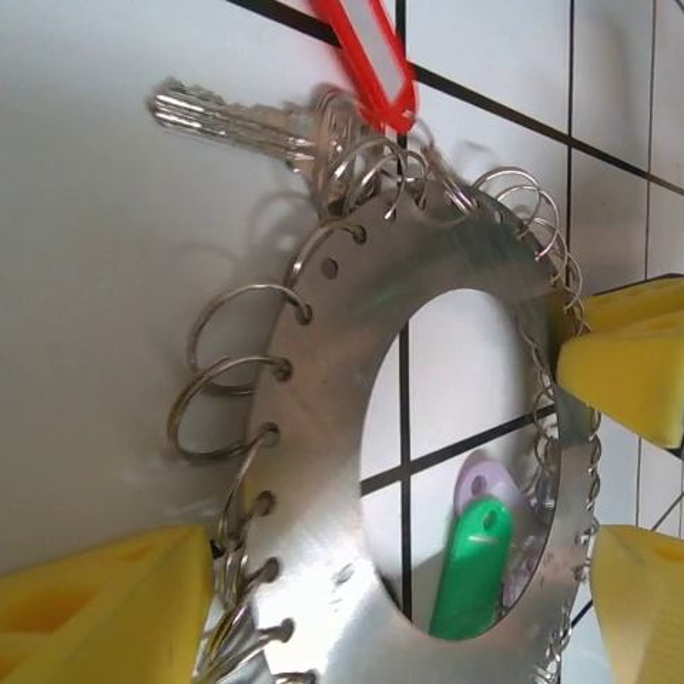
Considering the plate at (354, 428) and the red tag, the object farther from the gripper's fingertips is the red tag.
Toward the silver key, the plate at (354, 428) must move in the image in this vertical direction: up.
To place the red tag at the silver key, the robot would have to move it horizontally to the left in the image.
